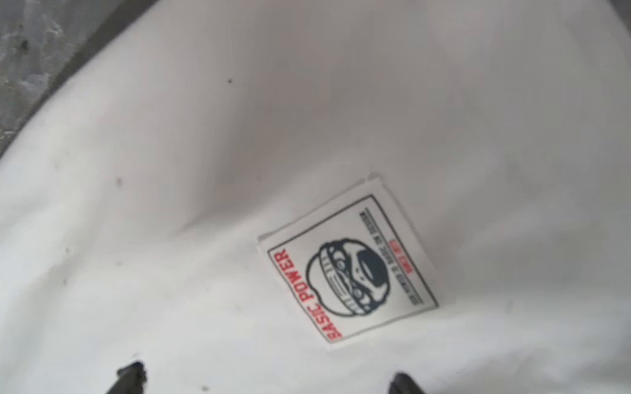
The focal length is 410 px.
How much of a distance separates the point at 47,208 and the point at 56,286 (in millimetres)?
30

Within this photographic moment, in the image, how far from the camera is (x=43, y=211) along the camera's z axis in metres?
0.150

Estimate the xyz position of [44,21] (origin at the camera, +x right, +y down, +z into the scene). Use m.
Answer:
(-0.094, -0.057, 0.128)

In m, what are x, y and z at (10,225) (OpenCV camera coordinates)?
(-0.126, 0.011, 0.156)

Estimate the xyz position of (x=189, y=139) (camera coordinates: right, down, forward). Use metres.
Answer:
(-0.041, -0.018, 0.126)

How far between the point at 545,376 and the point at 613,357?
0.017 meters

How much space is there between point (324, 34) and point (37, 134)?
114 mm

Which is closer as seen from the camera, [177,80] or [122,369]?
[177,80]

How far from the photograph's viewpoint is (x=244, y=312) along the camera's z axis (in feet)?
0.459

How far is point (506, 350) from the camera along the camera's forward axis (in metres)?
0.122

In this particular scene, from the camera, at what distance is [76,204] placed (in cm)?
14.5

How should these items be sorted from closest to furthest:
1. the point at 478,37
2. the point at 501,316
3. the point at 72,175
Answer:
the point at 478,37
the point at 501,316
the point at 72,175

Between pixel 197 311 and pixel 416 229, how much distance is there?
0.264ft

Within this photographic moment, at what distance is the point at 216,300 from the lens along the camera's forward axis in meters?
0.141

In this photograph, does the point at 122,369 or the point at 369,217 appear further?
the point at 122,369

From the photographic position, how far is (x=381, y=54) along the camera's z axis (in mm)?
105

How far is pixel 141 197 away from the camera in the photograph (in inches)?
5.39

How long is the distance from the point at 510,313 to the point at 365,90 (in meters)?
0.069

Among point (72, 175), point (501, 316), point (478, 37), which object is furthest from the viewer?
point (72, 175)

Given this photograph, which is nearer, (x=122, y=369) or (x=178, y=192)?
(x=178, y=192)

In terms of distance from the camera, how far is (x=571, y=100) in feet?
0.326

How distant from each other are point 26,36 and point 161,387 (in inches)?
5.21

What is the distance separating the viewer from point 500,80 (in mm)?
101
